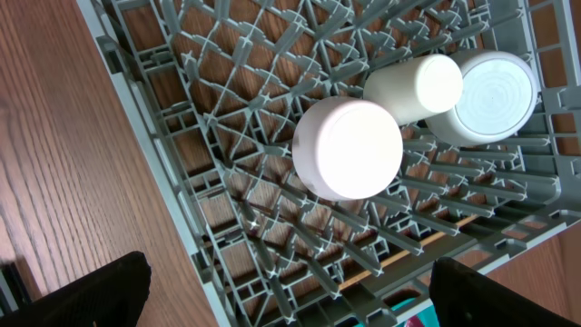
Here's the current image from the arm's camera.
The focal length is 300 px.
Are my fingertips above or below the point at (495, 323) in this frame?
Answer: Above.
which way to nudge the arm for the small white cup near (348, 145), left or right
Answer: Right.
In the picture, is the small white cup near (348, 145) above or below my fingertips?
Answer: Above.
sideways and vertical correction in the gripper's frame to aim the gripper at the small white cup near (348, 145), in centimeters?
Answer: 5.6cm to the right and 3.9cm down.
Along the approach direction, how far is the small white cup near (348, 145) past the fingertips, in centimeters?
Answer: 19.7cm.
